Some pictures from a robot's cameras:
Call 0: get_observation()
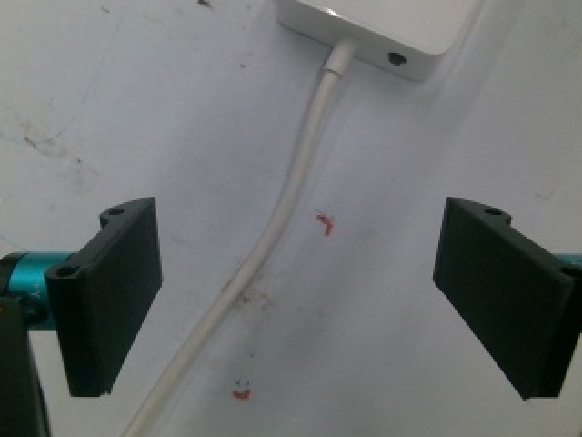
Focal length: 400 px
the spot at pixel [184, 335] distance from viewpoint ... 8in
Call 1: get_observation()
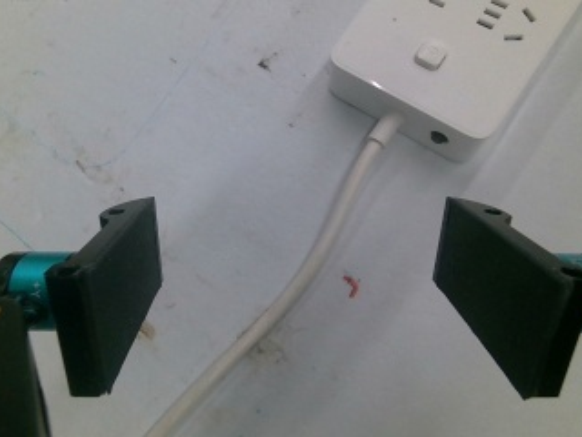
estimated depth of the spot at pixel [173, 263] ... 8in
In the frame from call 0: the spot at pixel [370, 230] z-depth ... 8in
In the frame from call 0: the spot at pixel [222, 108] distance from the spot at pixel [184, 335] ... 5in
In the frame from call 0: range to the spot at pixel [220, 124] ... 8in
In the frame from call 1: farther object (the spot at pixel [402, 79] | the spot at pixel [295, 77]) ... the spot at pixel [295, 77]
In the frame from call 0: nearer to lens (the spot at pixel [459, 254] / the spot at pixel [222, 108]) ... the spot at pixel [459, 254]
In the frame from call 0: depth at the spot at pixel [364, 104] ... 8in
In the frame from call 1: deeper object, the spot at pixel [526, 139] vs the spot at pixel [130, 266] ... the spot at pixel [526, 139]
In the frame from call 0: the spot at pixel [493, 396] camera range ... 7in
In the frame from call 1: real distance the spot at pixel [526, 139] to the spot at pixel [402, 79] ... 3in
